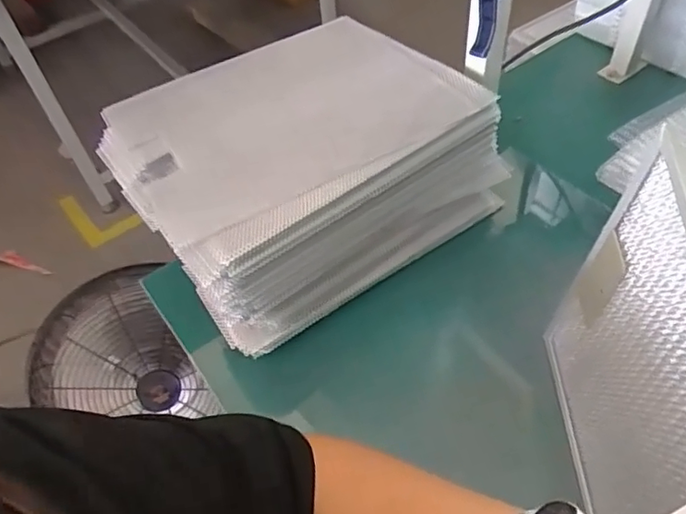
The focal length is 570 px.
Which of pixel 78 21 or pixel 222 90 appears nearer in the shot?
pixel 222 90

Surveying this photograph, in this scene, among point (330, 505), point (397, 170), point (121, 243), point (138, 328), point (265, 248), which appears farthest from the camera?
point (121, 243)

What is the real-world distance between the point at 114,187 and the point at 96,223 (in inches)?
5.64

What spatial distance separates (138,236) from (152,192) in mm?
1248

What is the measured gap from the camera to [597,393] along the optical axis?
569 mm

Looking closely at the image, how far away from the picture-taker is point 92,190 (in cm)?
172.9

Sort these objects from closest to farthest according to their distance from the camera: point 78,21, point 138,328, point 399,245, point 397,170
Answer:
point 397,170, point 399,245, point 138,328, point 78,21

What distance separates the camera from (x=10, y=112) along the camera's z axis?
156.1cm

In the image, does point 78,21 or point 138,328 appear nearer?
point 138,328

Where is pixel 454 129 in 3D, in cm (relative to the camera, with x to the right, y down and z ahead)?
(11.4, -13.0, 57.5)

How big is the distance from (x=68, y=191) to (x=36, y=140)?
164 millimetres

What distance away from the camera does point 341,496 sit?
1.166 feet

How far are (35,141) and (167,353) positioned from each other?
90.4 cm

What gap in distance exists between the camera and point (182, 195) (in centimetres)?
61.8

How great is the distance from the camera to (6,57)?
1.438 metres

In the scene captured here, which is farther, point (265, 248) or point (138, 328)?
point (138, 328)

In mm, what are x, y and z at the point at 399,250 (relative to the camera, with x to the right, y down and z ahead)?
(63, -7, 633)

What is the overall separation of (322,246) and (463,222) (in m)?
0.207

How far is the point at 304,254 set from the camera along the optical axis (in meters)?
0.533

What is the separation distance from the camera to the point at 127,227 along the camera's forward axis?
177.0cm

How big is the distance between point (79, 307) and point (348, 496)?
2.876 ft

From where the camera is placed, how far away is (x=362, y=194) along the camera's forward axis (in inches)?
21.07

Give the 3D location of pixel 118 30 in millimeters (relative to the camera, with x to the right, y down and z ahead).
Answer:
(-910, -919, 2321)
